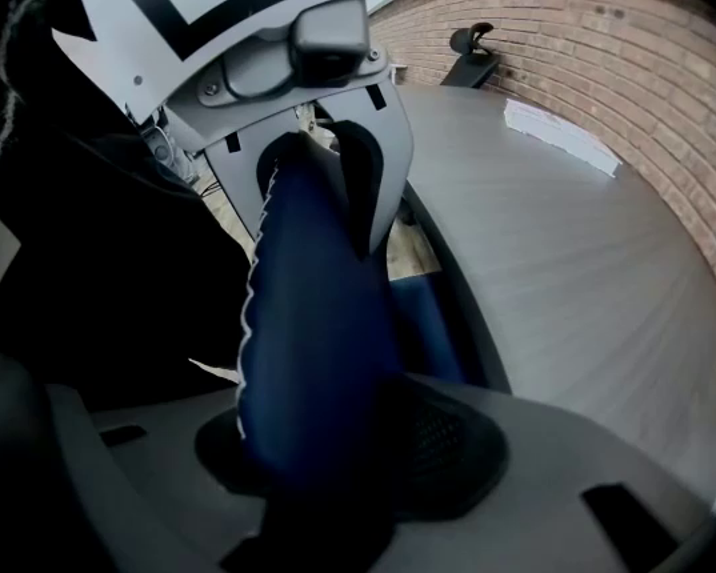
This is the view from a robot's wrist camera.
1. Please identify which of pixel <466, 127> and pixel <292, 133> is nearest the camera.
pixel <292, 133>
2. Let me know the depth of pixel <510, 133>. Measure in inches. Just the number.
9.8
3. Distance of pixel <346, 112> from the lens? Measure in inches. Just the number.
2.9
4. Find the depth of pixel <506, 252>. Measure in inches. Just the number.
5.1
5. In this picture, how far from the camera is pixel <203, 181>? Measure in inches. Just the number.
69.6
6. Distance from pixel <466, 127> to pixel <506, 252>? Measure in inches. Just the number.
11.2
7. How much distance lies between pixel <203, 181> and pixel <510, 133>, point to point? Measure in inches. Just the number.
106.9
